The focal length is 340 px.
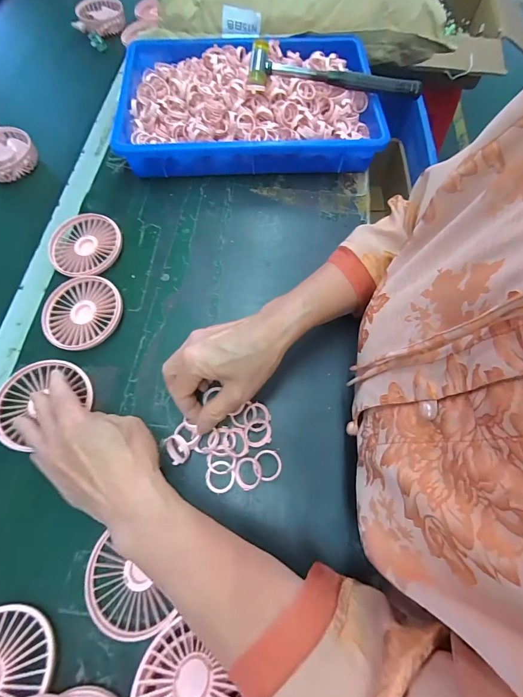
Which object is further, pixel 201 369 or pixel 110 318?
pixel 110 318

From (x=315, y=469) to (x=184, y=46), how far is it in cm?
62.5

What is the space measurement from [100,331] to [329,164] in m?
0.37

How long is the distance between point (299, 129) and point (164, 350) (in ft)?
1.10

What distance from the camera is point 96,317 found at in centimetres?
38.3

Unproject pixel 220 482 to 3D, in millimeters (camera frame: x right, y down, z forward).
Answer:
(-40, 126, 353)

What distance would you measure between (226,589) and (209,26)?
69.2cm

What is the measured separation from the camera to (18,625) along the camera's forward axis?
0.997ft

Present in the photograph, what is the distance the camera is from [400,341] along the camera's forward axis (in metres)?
0.24

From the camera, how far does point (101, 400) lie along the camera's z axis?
37.2 centimetres

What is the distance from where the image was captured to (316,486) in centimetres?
35.1

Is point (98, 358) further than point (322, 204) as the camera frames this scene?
No

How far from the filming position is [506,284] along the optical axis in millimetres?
171

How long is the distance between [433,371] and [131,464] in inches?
9.00

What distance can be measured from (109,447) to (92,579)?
0.13 metres

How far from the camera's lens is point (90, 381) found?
0.37 m

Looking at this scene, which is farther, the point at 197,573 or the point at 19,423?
the point at 19,423

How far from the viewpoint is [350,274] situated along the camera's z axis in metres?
0.33

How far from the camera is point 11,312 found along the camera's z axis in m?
0.41

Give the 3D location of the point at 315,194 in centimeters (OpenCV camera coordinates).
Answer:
(7.7, -22.6, 45.7)

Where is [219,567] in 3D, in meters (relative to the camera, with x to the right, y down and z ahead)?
(-0.028, 0.140, 0.244)

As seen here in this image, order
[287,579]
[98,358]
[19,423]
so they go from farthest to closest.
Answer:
1. [98,358]
2. [19,423]
3. [287,579]

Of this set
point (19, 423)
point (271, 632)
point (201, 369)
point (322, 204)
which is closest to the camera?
point (271, 632)
